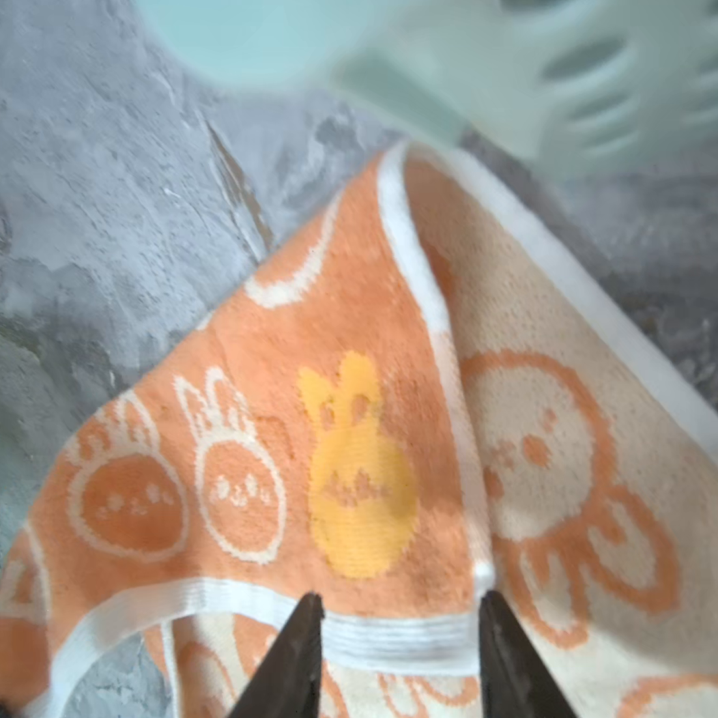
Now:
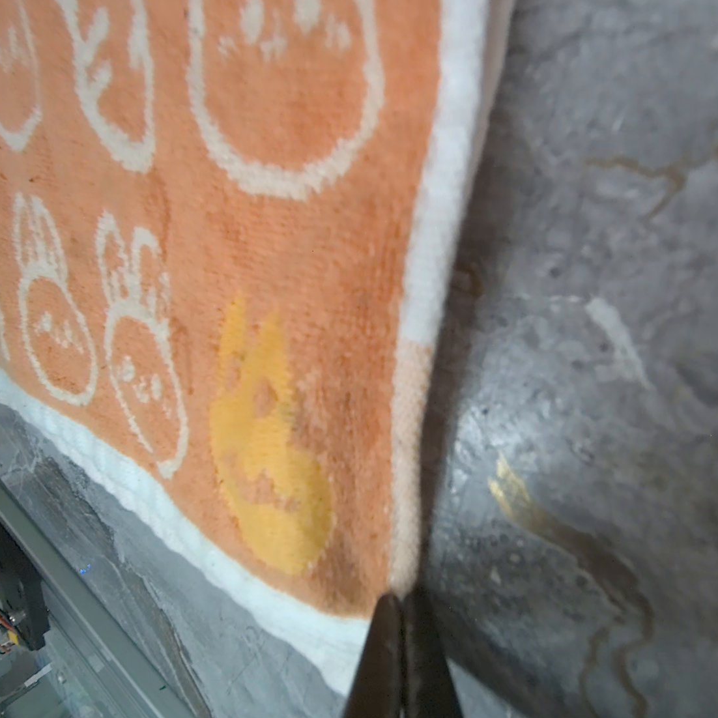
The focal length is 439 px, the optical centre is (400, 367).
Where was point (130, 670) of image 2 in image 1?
out of view
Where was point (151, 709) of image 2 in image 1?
out of view
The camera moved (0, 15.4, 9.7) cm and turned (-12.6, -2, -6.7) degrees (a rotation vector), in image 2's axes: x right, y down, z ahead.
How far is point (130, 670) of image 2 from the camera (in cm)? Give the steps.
In image 1: out of view, so can't triangulate
Estimated depth ≈ 24.0 cm
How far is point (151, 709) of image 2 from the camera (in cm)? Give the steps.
In image 1: out of view, so can't triangulate
Estimated depth ≈ 22.9 cm
